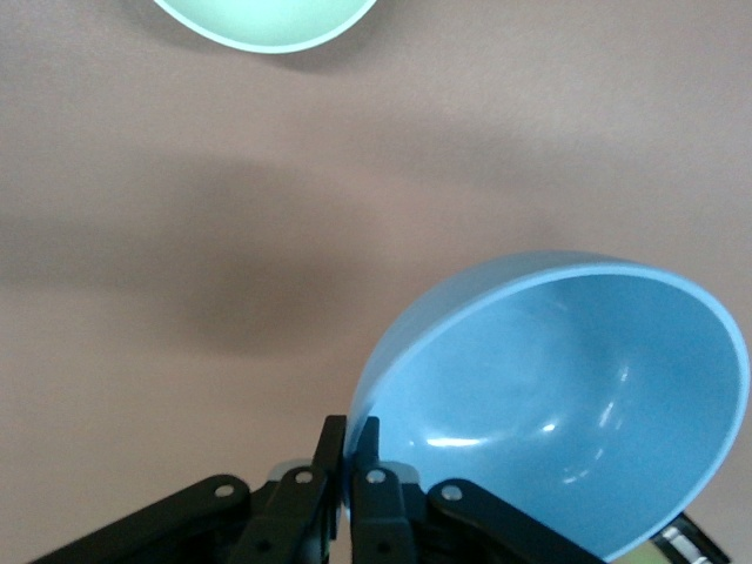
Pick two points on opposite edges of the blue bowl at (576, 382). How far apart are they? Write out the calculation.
Physical size ≈ 12.0 cm
Opposite edges: (398, 320), (726, 451)
Size in pixels = √((726 - 398)² + (451 - 320)²) = 353 px
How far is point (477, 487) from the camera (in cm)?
11.3
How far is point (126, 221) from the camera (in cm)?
27.9
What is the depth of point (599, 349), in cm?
18.3
